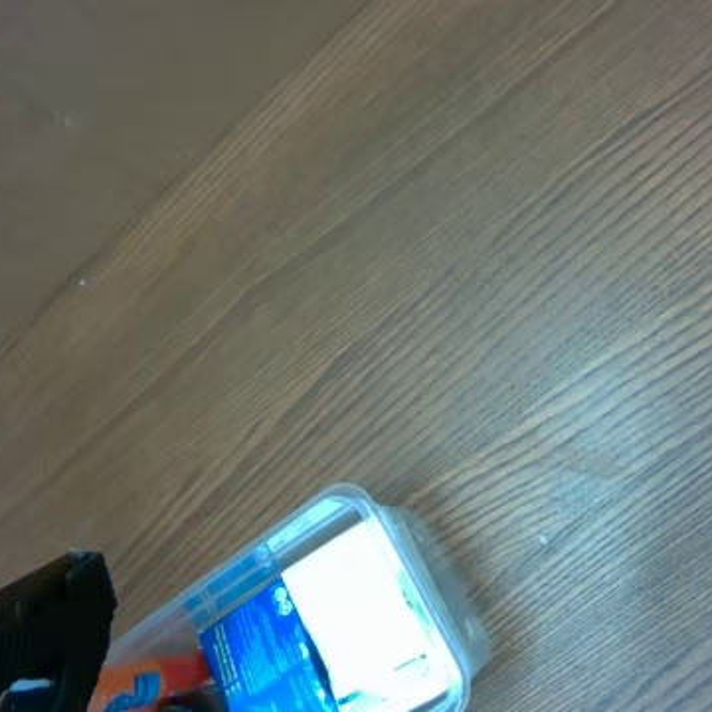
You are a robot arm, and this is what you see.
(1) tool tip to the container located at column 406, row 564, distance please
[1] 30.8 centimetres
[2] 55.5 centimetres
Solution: [1] 30.8 centimetres
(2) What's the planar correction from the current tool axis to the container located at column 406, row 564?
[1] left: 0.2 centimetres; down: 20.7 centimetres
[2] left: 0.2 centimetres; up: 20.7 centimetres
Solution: [1] left: 0.2 centimetres; down: 20.7 centimetres
